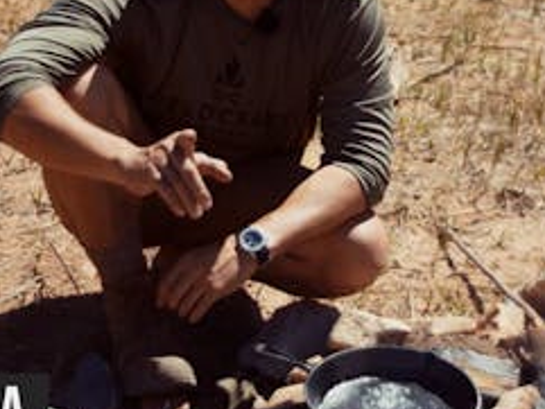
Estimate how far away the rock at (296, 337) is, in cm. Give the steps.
Edges: (328, 303), (257, 378)
Real size: about 32.5 cm
Apparent size = sqrt((328 - 257)^2 + (378 - 303)^2) = 103 px
Focal length: about 1030 px
Distance from the camera = focal length * real size / apparent size = 1030 * 32.5 / 103 = 325.0 cm
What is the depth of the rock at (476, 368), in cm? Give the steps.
Edges: (431, 348), (519, 375)
Real size: about 28.3 cm
Apparent size = sqrt((519 - 431)^2 + (375 - 348)^2) = 92 px
Distance from the camera = focal length * real size / apparent size = 1030 * 28.3 / 92 = 316.8 cm
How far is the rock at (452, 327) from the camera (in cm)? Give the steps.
Edges: (416, 327), (479, 323)
Real size: about 21.3 cm
Apparent size = sqrt((479 - 416)^2 + (327 - 323)^2) = 63 px
Distance from the camera = focal length * real size / apparent size = 1030 * 21.3 / 63 = 348.2 cm
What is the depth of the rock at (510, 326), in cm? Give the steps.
Edges: (504, 300), (504, 346)
Real size: about 15.0 cm
Apparent size = 346 - 300 = 46 px
Distance from the camera = focal length * real size / apparent size = 1030 * 15.0 / 46 = 335.9 cm
